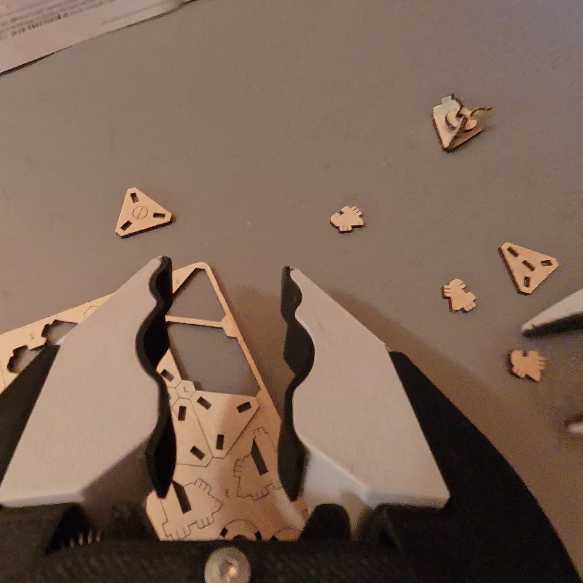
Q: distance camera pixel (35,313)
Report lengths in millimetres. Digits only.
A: 167
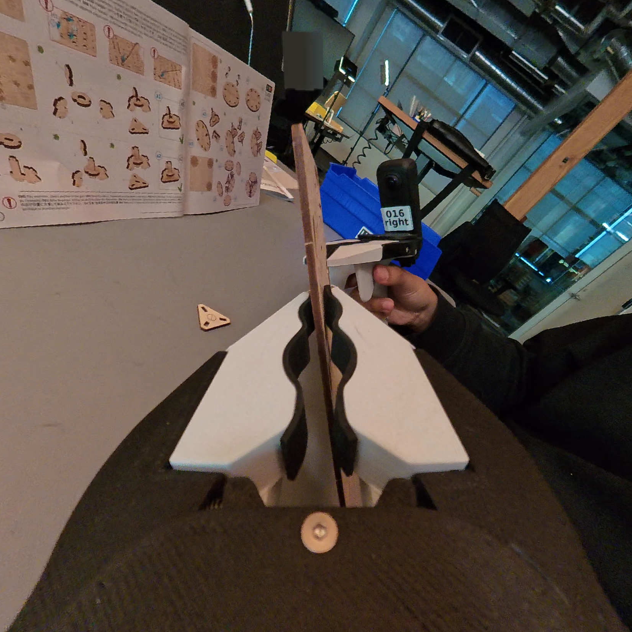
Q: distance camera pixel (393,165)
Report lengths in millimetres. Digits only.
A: 345
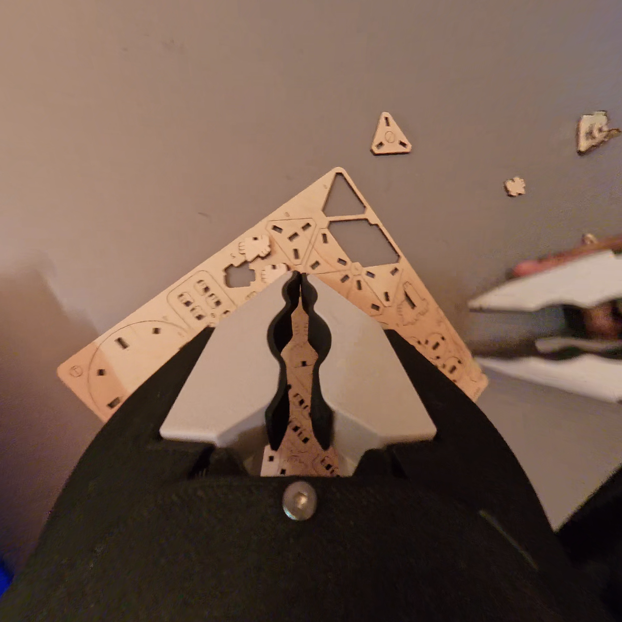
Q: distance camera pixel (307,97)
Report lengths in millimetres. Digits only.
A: 173
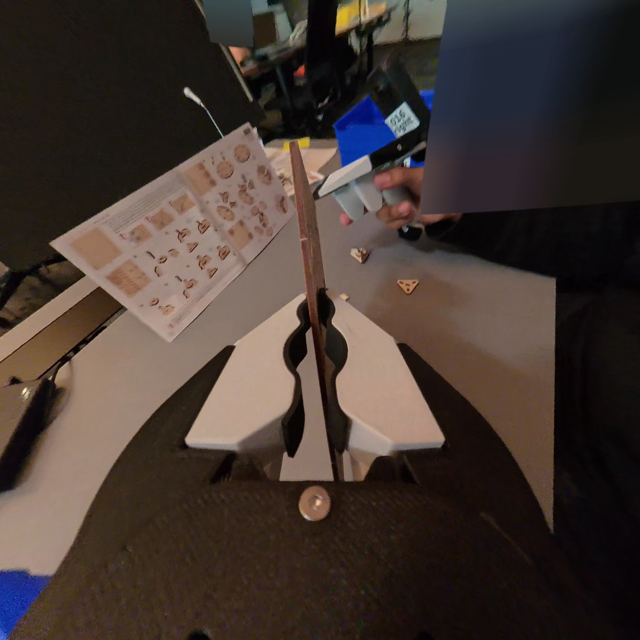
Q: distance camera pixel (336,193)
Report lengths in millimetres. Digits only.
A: 333
